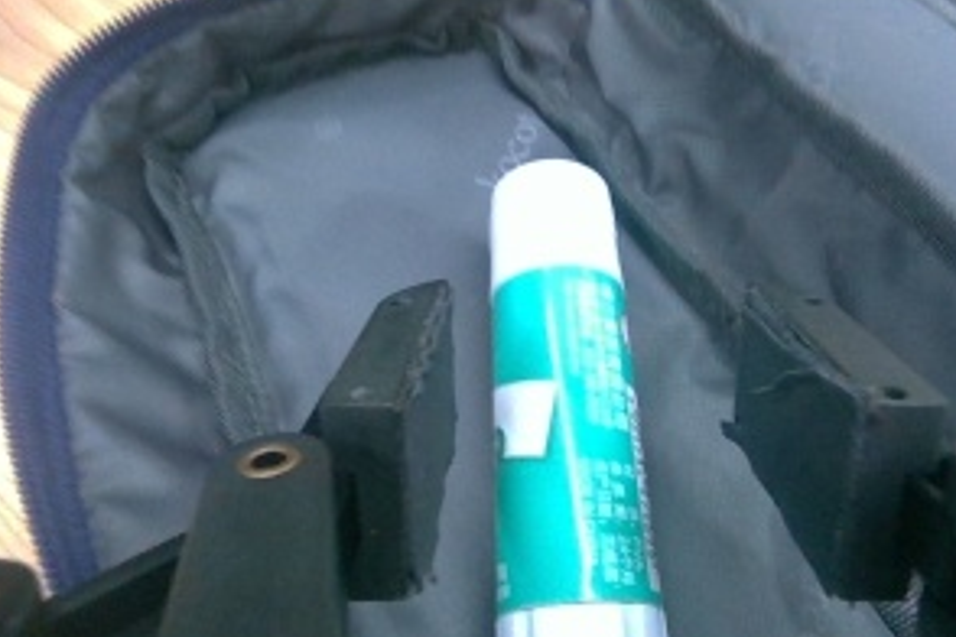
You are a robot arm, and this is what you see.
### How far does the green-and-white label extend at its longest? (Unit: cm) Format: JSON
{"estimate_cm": 5.5}

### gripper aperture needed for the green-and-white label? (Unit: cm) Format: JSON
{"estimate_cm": 2.2}

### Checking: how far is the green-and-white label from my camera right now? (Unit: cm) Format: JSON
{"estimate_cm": 10.0}

